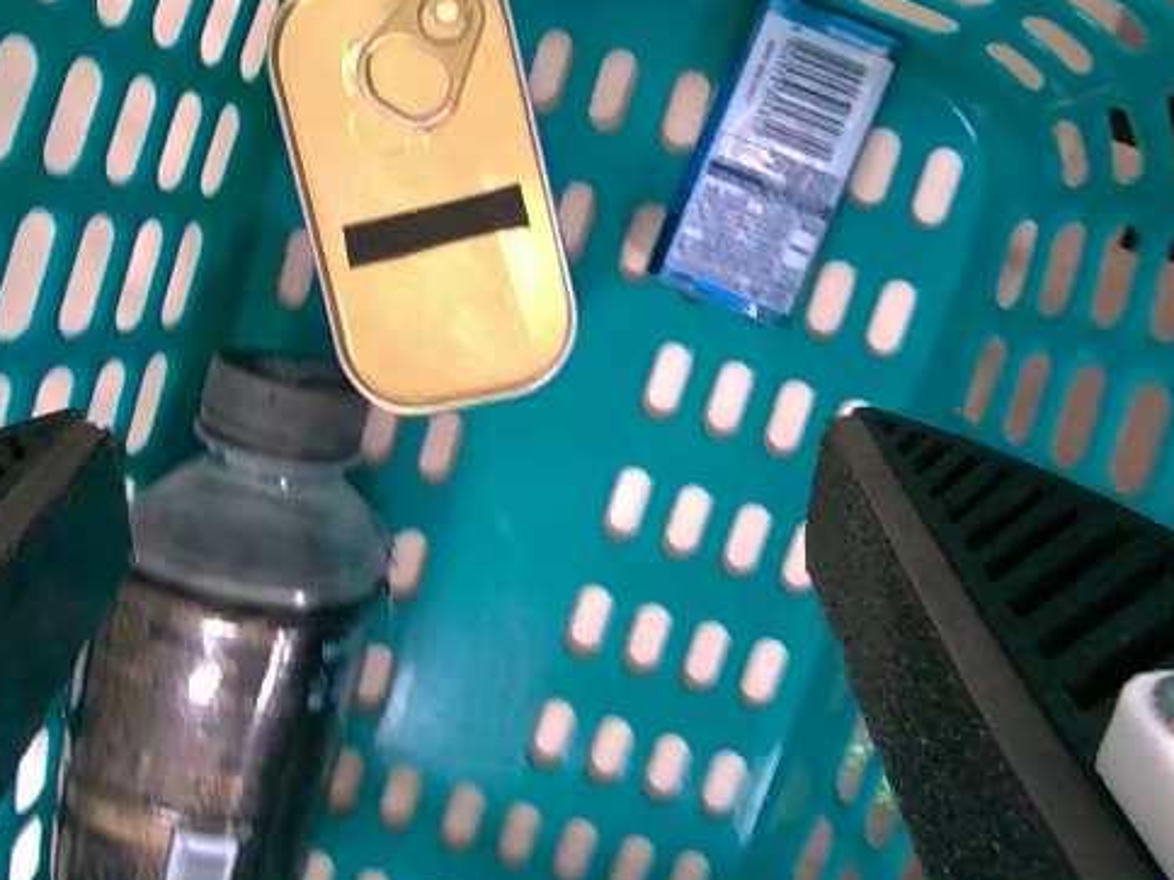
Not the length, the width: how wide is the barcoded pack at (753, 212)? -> I'd say 37 millimeters.
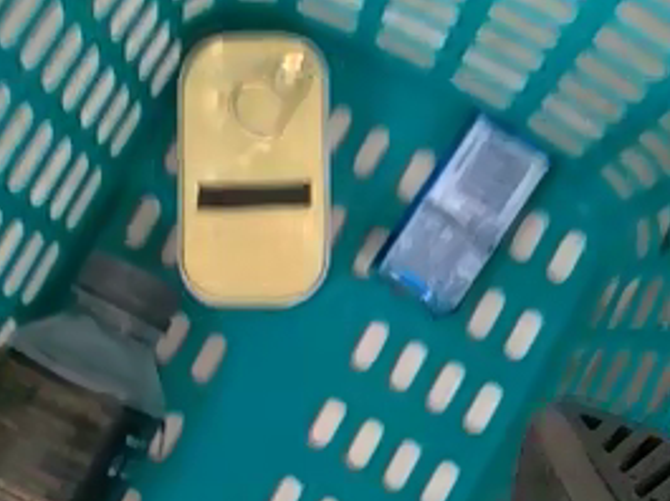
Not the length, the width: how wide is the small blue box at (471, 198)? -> I'd say 37 millimeters.
